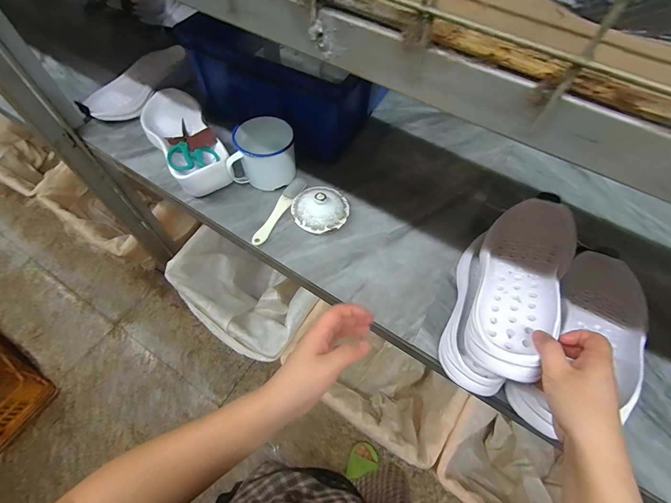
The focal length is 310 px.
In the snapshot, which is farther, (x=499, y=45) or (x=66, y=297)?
(x=66, y=297)

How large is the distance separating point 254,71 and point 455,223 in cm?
46.6

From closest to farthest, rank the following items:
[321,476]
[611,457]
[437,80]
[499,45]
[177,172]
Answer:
[499,45] < [437,80] < [611,457] < [321,476] < [177,172]

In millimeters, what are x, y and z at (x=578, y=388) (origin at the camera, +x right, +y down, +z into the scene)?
(222, 124, 285)

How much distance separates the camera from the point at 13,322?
1.483m

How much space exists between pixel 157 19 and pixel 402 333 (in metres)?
1.065

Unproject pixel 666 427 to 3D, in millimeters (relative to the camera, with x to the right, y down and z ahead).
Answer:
(450, 239, 425)

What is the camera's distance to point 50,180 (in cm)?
115.8

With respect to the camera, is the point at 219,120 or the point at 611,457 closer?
the point at 611,457

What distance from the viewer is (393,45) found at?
166mm

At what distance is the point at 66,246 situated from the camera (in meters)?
1.619

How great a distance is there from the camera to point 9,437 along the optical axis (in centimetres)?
120.0

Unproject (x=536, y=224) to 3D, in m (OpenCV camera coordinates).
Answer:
(0.300, -0.040, 0.467)

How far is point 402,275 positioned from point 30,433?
1.623m

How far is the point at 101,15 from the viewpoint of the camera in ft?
3.039

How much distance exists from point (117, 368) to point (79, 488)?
1.295 m

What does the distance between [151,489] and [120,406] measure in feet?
4.243

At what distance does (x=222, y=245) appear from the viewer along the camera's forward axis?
3.821 ft

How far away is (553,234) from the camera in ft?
1.500

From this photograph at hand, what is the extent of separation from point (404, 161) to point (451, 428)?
659 millimetres

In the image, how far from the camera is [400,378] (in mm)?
1096

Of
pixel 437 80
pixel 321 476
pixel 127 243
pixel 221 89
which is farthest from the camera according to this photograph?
pixel 127 243

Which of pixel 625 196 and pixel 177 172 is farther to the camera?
pixel 625 196
